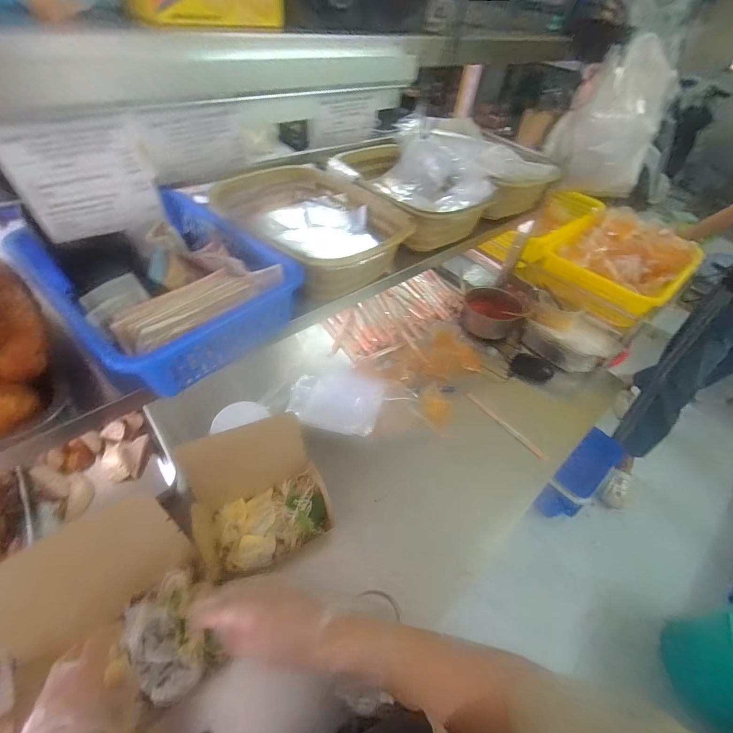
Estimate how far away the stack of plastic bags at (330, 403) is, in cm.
73.0
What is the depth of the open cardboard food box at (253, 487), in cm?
54.7
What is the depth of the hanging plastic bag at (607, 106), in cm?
67.0
